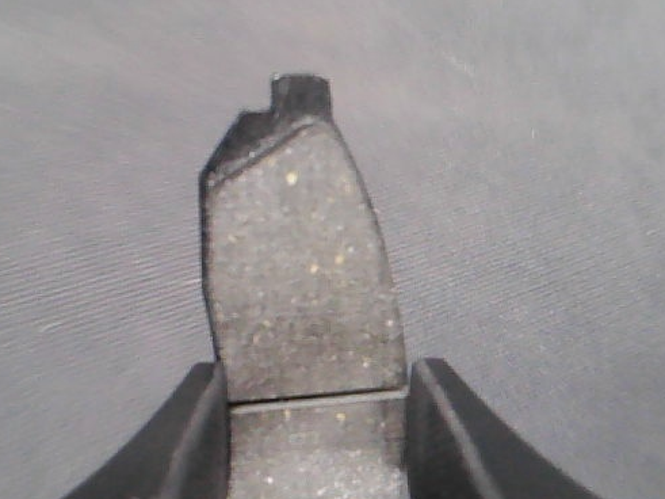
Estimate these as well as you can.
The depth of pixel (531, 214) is 0.33 m.
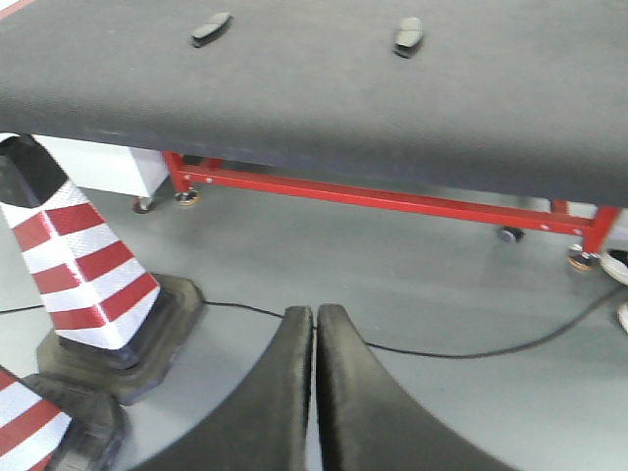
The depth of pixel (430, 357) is 1.25 m.
